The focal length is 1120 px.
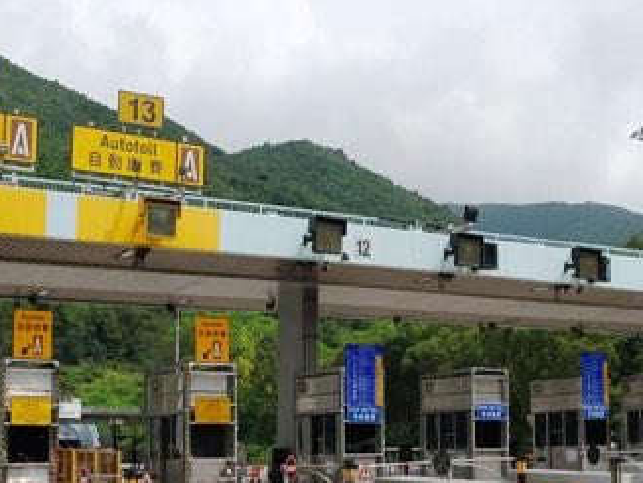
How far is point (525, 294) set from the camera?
1392 inches

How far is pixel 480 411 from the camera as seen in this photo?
31.0 metres

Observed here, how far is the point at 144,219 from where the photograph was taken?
25304mm

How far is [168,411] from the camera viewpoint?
2875cm

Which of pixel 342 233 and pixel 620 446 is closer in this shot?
pixel 342 233

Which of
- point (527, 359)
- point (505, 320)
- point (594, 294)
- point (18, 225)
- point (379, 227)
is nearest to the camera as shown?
point (18, 225)

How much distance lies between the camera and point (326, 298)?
3667 cm

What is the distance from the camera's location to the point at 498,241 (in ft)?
108

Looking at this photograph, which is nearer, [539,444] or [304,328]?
[304,328]

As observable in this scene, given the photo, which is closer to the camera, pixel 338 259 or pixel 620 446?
pixel 338 259

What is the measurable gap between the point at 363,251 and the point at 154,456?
7.66 m

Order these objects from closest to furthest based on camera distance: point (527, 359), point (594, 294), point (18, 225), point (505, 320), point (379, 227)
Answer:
point (18, 225) < point (379, 227) < point (594, 294) < point (505, 320) < point (527, 359)

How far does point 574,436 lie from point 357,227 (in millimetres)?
12317

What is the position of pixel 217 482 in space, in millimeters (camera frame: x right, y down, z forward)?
(-2469, 5784, 27144)

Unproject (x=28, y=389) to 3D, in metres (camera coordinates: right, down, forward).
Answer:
(-6.84, 3.48, 26.91)

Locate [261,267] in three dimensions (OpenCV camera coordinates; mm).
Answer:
(-1558, 678, 29601)

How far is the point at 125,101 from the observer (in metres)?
27.1

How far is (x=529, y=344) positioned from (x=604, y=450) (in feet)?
140

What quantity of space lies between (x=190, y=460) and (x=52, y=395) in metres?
3.65

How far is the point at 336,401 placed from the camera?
28007 mm

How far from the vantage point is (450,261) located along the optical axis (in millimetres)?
29753

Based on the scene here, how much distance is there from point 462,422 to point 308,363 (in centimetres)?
496

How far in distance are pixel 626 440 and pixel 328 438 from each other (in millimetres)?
14198
